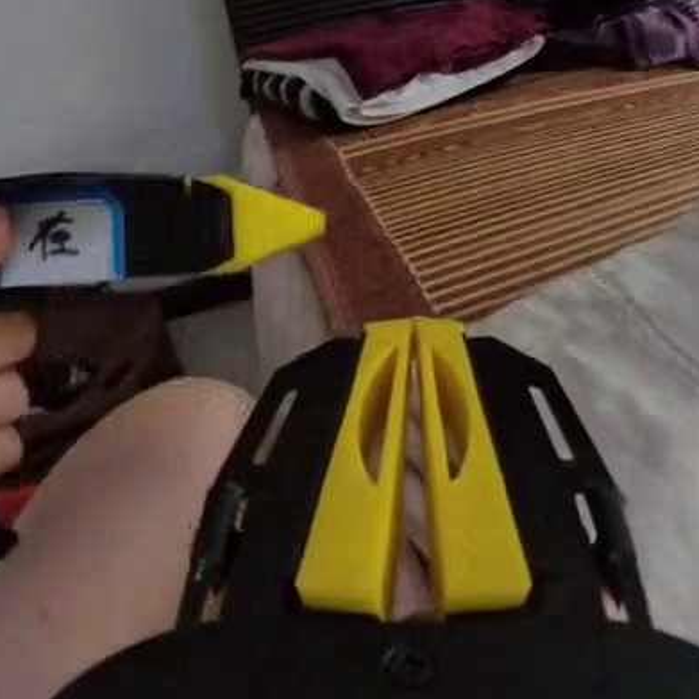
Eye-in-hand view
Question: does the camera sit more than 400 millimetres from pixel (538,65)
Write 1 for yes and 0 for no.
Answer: 1

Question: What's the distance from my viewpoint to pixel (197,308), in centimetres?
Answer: 172.8 centimetres

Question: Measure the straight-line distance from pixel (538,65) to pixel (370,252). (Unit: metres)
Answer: 0.619 metres

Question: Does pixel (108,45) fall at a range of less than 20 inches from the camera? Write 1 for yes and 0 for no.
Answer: 0

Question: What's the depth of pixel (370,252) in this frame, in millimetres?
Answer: 460 millimetres

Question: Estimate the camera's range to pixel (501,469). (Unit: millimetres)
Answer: 77 millimetres

